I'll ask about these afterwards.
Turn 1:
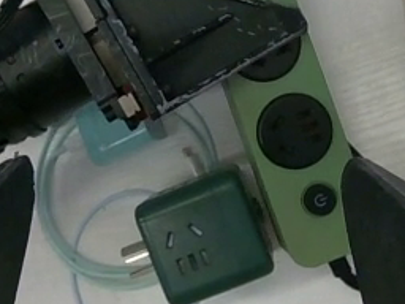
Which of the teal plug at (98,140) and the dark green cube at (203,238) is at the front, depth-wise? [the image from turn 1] dark green cube
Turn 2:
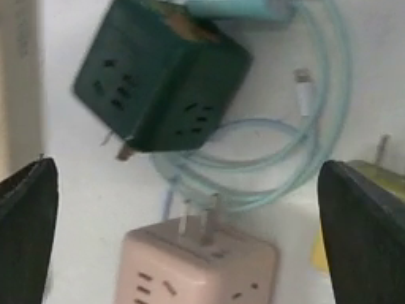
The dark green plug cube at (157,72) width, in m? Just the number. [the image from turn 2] 0.072
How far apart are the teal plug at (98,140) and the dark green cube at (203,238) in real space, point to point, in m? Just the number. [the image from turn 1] 0.100
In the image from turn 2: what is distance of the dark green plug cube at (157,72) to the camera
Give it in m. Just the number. 0.268
